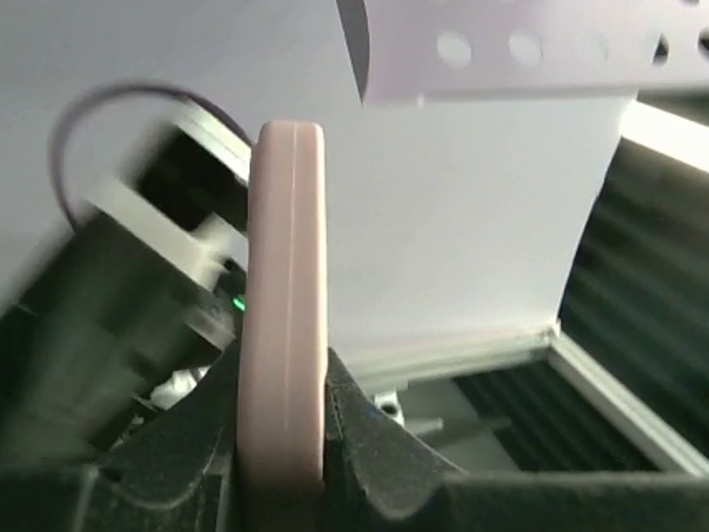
what depth is the spot at pixel (371, 479) at
Use centimetres. No need to be exact.
About 7 cm.

What's the depth of the spot at pixel (153, 167) in this frame? Use centimetres. No need to be exact.
About 26 cm.

What's the camera depth reading for the spot at pixel (664, 338)? Use centimetres. No need to be exact.
About 257 cm.

Depth estimate for the spot at pixel (353, 143), please. Use centimetres. No need to be exact.
About 77 cm.

Range to the spot at pixel (535, 78)? Use centimetres. No need to be exact.
About 36 cm.

